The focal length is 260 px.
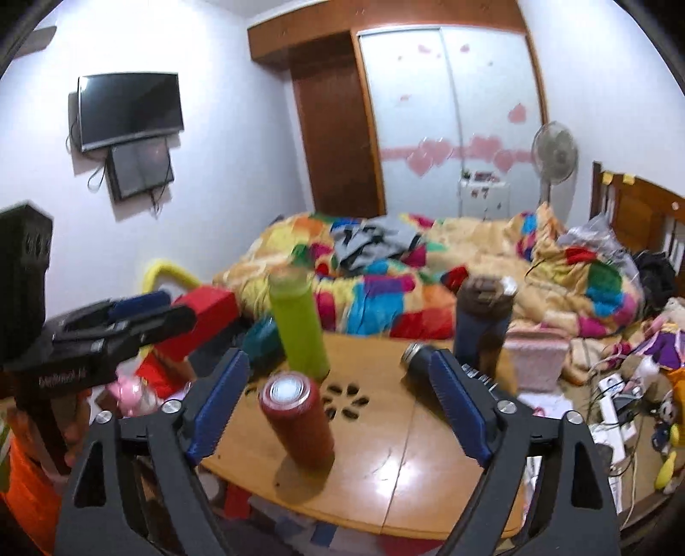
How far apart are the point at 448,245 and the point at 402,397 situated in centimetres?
70.7

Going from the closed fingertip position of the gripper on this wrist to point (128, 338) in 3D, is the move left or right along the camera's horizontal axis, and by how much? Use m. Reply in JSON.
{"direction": "left", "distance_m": 0.106}

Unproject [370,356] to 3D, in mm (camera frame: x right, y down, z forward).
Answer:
(60, 125, 447)

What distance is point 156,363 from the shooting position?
2.137 feet

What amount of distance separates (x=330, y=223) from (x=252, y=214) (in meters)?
1.110

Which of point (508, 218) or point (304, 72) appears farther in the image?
point (304, 72)

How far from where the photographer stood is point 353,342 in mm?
487

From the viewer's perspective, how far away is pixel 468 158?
5.805 feet

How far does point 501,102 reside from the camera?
141.9cm

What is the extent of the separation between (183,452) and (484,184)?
1.891 metres

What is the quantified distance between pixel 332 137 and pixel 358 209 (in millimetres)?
874

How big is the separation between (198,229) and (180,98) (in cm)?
89.8

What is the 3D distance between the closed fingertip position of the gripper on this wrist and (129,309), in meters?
0.168

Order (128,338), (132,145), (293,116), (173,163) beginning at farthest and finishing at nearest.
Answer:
(293,116) → (173,163) → (132,145) → (128,338)

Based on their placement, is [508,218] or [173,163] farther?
[508,218]

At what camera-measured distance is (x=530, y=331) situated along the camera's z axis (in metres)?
0.456

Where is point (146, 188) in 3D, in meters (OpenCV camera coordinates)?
(-1.001, -0.504, 1.070)

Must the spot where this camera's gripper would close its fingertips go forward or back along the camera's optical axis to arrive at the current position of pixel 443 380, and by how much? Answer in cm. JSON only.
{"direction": "back", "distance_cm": 2.7}

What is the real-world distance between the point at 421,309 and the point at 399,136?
181.3cm

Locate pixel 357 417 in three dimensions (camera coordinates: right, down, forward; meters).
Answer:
(0.030, 0.184, 0.332)

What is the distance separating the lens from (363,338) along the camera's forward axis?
1.615 ft

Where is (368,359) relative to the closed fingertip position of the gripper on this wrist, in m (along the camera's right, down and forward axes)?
(0.054, 0.092, 0.311)

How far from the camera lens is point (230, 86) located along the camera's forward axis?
1.605 meters

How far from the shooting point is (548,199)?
1527 mm

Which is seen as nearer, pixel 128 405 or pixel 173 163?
pixel 128 405

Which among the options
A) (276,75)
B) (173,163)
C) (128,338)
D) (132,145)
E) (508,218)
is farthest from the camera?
(276,75)

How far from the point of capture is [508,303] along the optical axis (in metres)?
0.275
